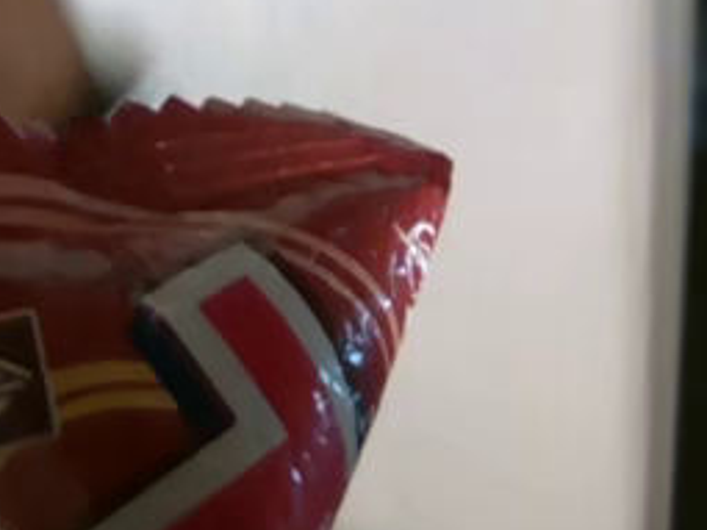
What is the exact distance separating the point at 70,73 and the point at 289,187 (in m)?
0.56

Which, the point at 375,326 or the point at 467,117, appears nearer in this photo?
the point at 375,326

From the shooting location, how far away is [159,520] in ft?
0.21

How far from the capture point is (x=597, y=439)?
86.8cm

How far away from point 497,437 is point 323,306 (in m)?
0.86

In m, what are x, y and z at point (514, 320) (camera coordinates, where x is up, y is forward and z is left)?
(-0.041, 0.751, -0.119)

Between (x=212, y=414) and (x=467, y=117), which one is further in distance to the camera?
(x=467, y=117)

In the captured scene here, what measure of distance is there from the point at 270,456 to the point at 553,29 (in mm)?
485

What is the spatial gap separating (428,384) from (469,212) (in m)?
0.26

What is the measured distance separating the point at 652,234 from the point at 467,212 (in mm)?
119

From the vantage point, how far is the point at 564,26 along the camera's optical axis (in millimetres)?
516

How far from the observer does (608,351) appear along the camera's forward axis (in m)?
0.76

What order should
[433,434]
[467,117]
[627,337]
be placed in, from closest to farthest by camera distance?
[467,117] → [627,337] → [433,434]

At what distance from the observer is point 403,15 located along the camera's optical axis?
20.79 inches

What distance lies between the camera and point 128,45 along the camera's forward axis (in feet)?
1.98

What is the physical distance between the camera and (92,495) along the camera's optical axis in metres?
0.07

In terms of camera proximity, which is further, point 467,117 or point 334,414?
point 467,117

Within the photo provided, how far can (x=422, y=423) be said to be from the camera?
93.1cm

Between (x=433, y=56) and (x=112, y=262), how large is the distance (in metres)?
0.50

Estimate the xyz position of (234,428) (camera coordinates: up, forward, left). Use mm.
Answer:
(-12, 68, 9)

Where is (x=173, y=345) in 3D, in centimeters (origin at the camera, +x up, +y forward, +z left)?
(-0.6, 6.7, 1.4)

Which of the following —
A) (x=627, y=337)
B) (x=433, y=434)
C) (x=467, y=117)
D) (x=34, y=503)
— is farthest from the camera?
(x=433, y=434)

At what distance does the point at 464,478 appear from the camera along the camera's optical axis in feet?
3.30
